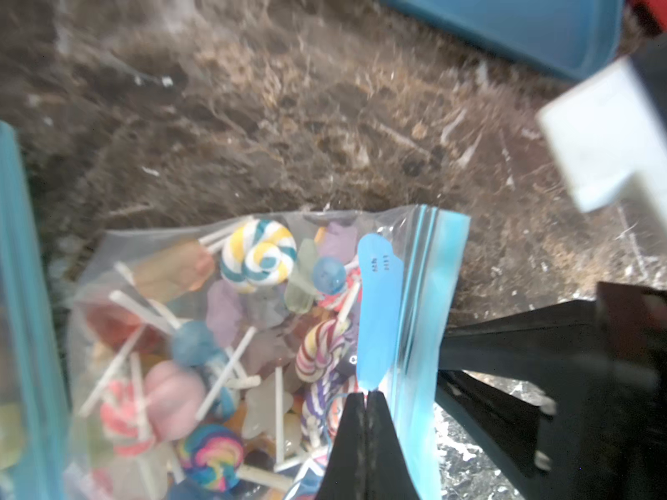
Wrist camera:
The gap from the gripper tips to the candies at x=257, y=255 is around 62 millimetres.
